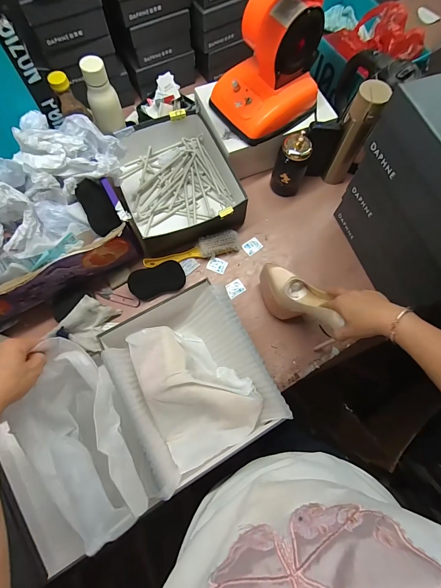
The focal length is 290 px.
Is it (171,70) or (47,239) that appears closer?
(47,239)

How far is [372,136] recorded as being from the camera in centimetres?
50.7

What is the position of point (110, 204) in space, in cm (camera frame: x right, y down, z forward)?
(-22.0, -17.7, 58.6)

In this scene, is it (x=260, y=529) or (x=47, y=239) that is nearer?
(x=260, y=529)

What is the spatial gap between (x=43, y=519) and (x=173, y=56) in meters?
1.119

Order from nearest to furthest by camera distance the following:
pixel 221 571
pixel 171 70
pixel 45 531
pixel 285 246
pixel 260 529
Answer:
pixel 221 571
pixel 260 529
pixel 45 531
pixel 285 246
pixel 171 70

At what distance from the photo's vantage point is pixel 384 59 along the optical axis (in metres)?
0.628

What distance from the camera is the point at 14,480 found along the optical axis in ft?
1.708

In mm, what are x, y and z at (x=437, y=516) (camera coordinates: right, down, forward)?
(661, 680, 897)

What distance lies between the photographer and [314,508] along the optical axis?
0.984ft

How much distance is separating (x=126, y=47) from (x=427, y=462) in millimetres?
1350

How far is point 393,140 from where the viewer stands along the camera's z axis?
46.6 cm

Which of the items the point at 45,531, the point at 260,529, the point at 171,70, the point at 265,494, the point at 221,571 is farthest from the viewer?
the point at 171,70

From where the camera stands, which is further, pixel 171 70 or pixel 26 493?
pixel 171 70

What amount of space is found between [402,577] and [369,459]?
872mm

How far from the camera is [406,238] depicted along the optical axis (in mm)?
509

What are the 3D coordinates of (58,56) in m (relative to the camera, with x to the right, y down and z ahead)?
(-0.383, -0.563, 0.697)

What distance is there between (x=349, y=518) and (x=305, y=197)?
706 millimetres

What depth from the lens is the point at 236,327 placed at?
55.1 centimetres

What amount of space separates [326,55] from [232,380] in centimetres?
85.4

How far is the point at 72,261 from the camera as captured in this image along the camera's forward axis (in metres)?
0.590

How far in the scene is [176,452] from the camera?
0.523 m

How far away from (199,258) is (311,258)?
0.276 metres
